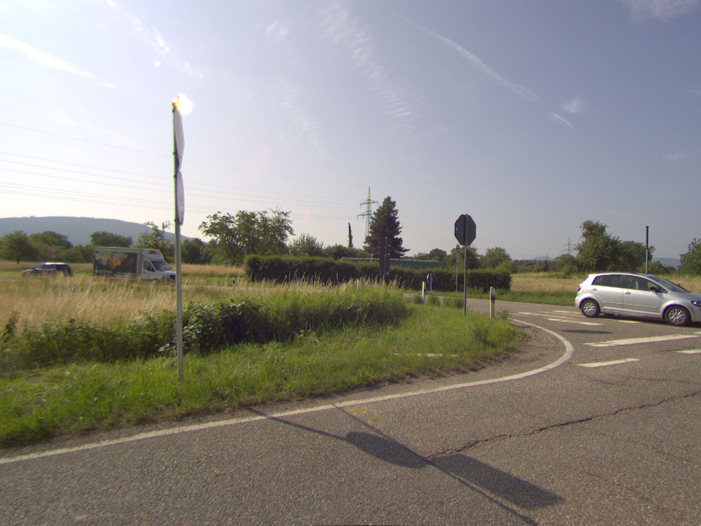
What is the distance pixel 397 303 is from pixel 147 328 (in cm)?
682

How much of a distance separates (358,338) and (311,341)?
86 cm

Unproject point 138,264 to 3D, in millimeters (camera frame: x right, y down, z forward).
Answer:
(-16255, 167, 33471)

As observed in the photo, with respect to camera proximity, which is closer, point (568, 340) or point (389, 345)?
point (389, 345)

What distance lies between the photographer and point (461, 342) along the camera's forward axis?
25.5 feet

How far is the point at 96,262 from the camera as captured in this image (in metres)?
35.0

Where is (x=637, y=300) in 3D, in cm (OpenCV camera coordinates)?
(930, 117, 1378)

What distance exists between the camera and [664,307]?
13218 mm

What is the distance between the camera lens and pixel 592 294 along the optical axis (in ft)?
48.8

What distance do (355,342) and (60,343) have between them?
14.5 ft

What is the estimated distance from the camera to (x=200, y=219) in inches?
2241

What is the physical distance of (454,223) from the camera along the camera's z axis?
12898 millimetres

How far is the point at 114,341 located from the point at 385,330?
4.62m

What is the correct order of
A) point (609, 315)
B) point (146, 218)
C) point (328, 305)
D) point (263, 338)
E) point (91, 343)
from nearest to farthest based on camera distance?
point (91, 343) → point (263, 338) → point (328, 305) → point (609, 315) → point (146, 218)

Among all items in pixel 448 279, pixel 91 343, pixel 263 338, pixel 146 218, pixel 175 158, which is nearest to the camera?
pixel 175 158

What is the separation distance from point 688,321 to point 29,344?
16.9 meters

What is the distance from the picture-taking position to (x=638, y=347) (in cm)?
854

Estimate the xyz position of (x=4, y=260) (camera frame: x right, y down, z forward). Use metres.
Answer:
(-41.81, -0.26, 53.06)

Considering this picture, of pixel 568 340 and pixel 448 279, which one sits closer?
pixel 568 340

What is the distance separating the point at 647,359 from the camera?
742 cm

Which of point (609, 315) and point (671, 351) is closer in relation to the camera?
point (671, 351)

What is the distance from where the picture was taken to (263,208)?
7920 centimetres

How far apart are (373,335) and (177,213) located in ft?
14.1
